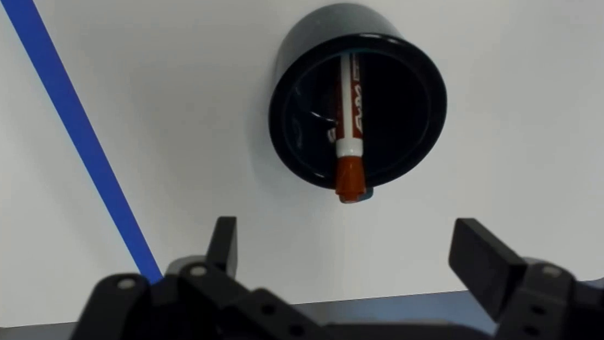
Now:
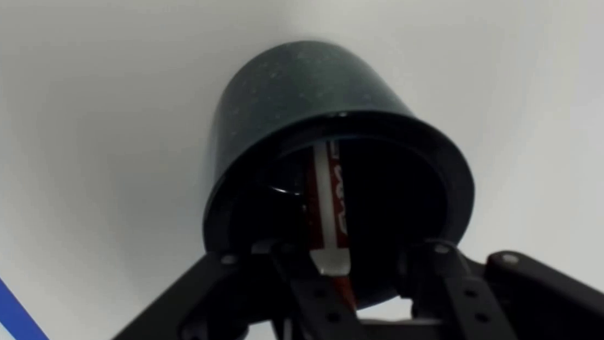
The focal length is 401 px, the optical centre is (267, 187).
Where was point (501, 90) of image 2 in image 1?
[493, 43]
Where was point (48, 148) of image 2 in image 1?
[161, 82]
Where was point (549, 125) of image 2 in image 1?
[536, 73]
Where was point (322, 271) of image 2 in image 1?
[342, 154]
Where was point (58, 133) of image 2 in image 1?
[169, 71]
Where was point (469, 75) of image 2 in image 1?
[467, 30]
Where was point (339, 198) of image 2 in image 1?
[357, 106]
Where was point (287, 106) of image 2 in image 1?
[322, 35]
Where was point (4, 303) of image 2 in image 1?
[118, 204]
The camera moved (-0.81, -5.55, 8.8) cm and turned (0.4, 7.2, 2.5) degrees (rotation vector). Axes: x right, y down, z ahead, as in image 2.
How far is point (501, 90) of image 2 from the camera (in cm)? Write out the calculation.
Same point in image 1: (493, 43)
Lens distortion: small
Corrected for the turn = (493, 43) rotated by (-0.4, -7.2, -2.5) degrees = (424, 46)
Parallax in x = 424 - 501 = -77 px
Pixels from centre = 424 - 267 = 157 px
Depth = (focal length × move right - pixels from centre × move ahead) / parallax = (401 × (-0.81) - 157 × 8.8) / (-77) = (-324.81 - 1381.6) / (-77) = -1706.41 / (-77) = 22.2 cm
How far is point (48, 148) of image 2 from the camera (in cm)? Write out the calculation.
Same point in image 1: (161, 82)
Lens distortion: small
Corrected for the turn = (161, 82) rotated by (-0.4, -7.2, -2.5) degrees = (100, 87)
Parallax in y = 87 - 148 = -61 px
Pixels from centre = 87 - 187 = -100 px
Depth = (focal length × move down - pixels from centre × move ahead) / parallax = (401 × (-5.55) - (-100) × 8.8) / (-61) = (-2225.55 - (-880)) / (-61) = -1345.55 / (-61) = 22.1 cm
